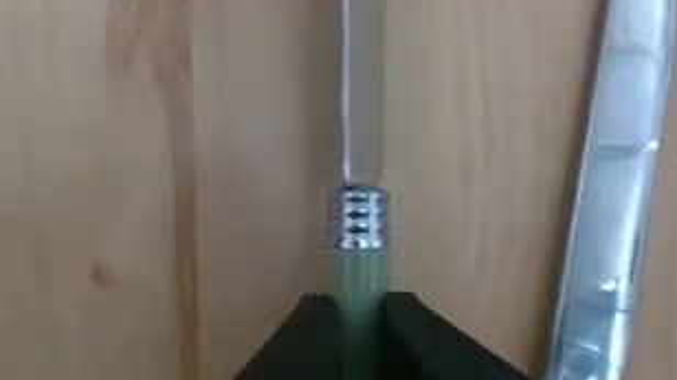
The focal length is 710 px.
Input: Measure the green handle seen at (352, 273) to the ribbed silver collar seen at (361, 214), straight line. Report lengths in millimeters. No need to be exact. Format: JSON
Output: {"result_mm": 10}
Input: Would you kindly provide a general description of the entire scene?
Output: A utensil with a pale green handle, a ribbed silver collar and a flat metallic upper part is positioned over a light wooden surface, with dark gripper fingers at its handle. A long, shiny silver object lies along the right side of the view.
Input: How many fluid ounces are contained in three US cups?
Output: Three US cups contain 24 US fluid ounces.
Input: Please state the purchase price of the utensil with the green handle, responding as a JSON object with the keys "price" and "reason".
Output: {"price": null, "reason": "The purchase price cannot be determined from a photograph."}
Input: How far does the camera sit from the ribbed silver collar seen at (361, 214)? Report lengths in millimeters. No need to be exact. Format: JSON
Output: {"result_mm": 114}
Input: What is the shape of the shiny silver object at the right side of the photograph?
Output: Long, narrow and slightly curved.
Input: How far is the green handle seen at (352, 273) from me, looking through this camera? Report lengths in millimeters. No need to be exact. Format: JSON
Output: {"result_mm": 112}
